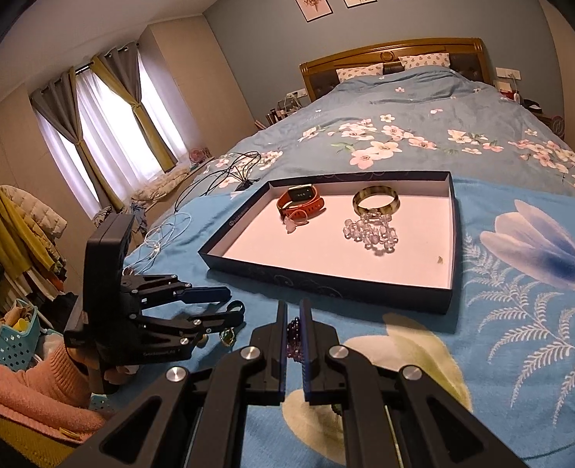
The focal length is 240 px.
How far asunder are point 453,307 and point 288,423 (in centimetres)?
15.6

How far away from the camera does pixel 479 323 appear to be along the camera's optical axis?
12.9 cm

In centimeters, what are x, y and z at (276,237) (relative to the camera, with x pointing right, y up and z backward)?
(-1.4, -0.5, -32.2)

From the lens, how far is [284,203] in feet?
1.234

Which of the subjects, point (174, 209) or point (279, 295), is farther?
point (174, 209)

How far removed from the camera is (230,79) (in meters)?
2.521

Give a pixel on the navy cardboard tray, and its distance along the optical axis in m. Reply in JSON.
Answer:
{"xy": [328, 281], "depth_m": 0.195}

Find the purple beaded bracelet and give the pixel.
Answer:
(294, 339)

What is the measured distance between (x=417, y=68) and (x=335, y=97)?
746 millimetres

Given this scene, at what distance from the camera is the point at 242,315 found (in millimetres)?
224

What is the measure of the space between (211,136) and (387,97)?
2.016m

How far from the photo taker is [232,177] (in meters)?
0.969

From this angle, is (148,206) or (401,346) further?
(148,206)

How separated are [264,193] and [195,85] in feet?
8.589

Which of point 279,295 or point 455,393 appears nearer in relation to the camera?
point 455,393

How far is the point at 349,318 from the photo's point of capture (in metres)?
0.187

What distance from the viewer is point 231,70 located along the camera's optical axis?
8.154 feet

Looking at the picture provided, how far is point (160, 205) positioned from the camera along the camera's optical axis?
6.767 ft

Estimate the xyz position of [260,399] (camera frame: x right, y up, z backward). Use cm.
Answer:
(-0.9, -5.0, -5.9)
